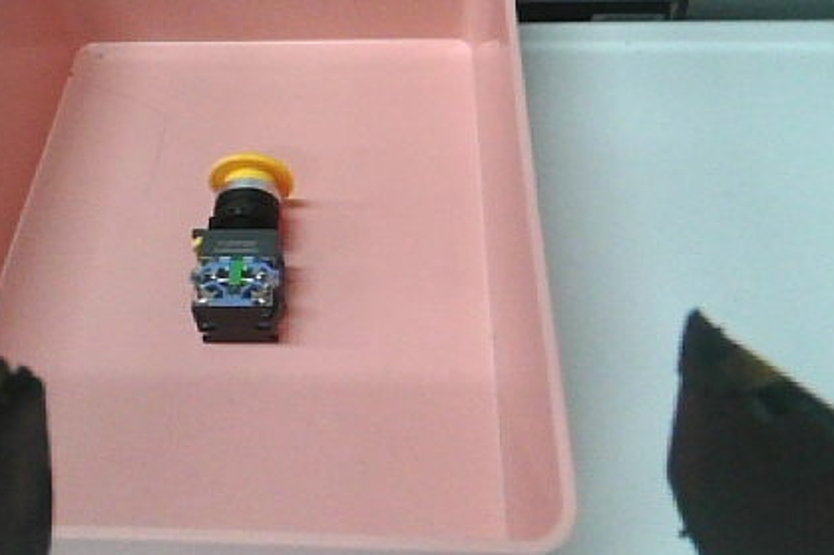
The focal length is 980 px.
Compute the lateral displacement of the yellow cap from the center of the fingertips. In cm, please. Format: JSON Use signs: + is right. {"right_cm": -4.6}
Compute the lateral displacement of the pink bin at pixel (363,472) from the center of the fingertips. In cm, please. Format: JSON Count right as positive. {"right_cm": 0.7}
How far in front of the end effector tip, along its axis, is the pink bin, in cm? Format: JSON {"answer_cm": 20.9}
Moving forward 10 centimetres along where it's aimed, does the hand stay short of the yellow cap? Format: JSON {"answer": true}
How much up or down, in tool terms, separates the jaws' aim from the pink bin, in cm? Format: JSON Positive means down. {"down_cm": 17.4}
